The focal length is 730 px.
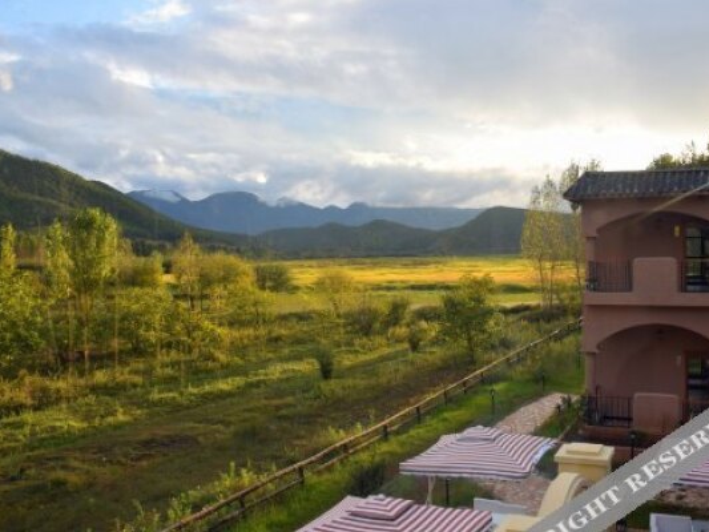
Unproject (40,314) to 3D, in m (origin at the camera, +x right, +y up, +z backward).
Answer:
(-13.06, -2.02, -30.17)

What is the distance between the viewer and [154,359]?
3126 cm

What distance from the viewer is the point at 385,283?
231 feet

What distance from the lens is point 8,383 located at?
2593 centimetres

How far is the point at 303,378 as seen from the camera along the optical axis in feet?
93.4

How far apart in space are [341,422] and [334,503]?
27.4 ft

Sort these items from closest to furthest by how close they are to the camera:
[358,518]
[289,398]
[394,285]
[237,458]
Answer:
[358,518]
[237,458]
[289,398]
[394,285]

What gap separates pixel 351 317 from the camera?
137 feet

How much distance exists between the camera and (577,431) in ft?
56.7

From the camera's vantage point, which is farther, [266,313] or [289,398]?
[266,313]

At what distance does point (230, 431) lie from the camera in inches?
830

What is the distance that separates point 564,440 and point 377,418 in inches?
269

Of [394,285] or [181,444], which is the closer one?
[181,444]

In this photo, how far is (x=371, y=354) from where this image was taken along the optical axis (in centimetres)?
3479

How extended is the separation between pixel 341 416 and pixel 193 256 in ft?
70.6

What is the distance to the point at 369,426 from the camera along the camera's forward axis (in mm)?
20955

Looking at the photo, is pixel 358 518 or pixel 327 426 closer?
pixel 358 518

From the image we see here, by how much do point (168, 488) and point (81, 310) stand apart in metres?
16.2

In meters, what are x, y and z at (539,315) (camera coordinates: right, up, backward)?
(10.77, -2.91, -42.39)

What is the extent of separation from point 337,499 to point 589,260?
8.13 meters

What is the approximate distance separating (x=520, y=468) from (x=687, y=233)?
949 centimetres

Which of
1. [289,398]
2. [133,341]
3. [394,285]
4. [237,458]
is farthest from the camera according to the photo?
[394,285]

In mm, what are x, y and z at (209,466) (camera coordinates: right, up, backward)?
(-3639, -5025, -18218)
